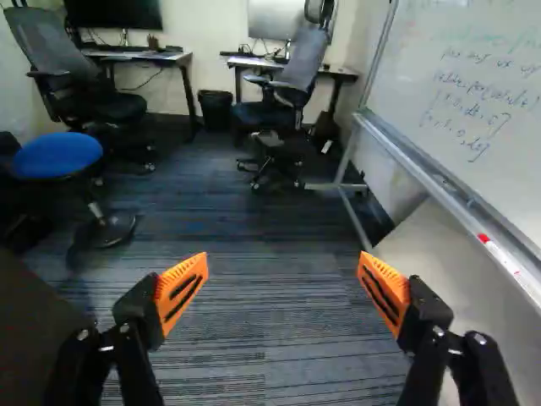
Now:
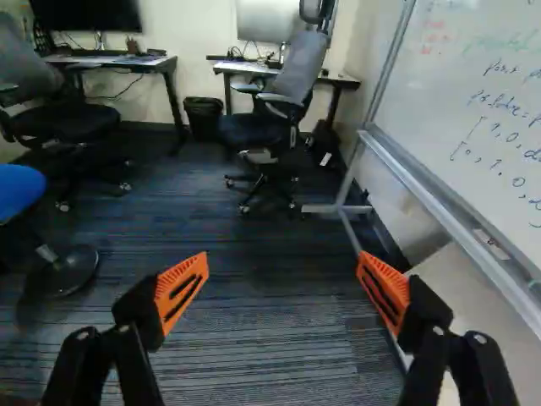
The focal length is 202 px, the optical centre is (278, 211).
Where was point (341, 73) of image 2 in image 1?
[341, 67]
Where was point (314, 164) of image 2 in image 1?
[316, 151]
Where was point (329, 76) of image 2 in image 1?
[330, 70]
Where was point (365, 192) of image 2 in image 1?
[361, 173]
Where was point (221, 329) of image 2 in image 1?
[239, 273]
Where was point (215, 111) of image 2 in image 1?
[225, 103]
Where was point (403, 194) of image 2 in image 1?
[393, 170]
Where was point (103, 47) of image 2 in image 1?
[127, 44]
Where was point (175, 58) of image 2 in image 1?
[190, 55]
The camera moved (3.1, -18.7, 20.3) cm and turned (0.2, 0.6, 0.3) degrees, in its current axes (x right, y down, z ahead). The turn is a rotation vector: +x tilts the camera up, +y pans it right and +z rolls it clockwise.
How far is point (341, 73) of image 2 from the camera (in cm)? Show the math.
Same point in image 1: (341, 67)
Lens distortion: small
Corrected for the turn = (341, 67) rotated by (-0.2, -0.6, -0.3) degrees = (338, 68)
Parallax in y = 68 - 73 = -5 px, too small to triangulate
Depth by eye ≈ 200.0 cm
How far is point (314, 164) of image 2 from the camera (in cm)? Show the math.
Same point in image 1: (316, 151)
Lens distortion: small
Corrected for the turn = (316, 151) rotated by (-0.2, -0.6, -0.3) degrees = (313, 152)
Parallax in y = 152 - 164 = -12 px
Pixels from centre = 152 - 211 = -59 px
Depth = (focal length · move down - pixels from centre · move ahead) / parallax = (202 · (-18.7) - (-59) · 20.3) / (-12) = (-3777.4 - (-1197.7)) / (-12) = -2579.7 / (-12) = 215.0 cm
